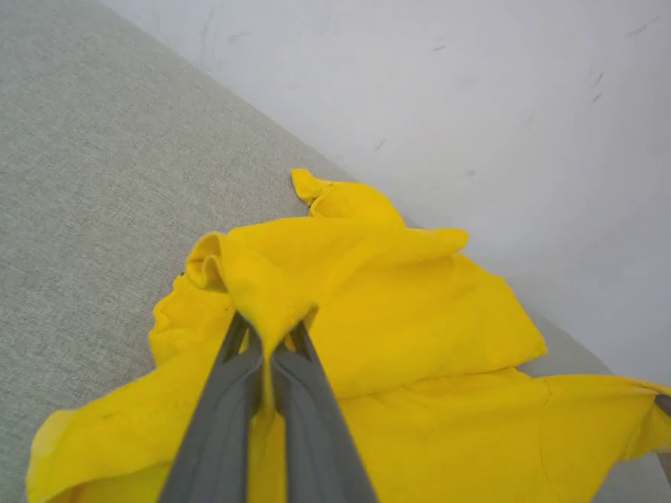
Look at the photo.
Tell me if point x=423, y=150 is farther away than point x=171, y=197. yep
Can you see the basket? nope
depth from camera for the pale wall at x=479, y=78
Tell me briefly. Maybe 45.9 cm.
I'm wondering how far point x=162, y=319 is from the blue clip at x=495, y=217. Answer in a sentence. I don't see any blue clip in this image.
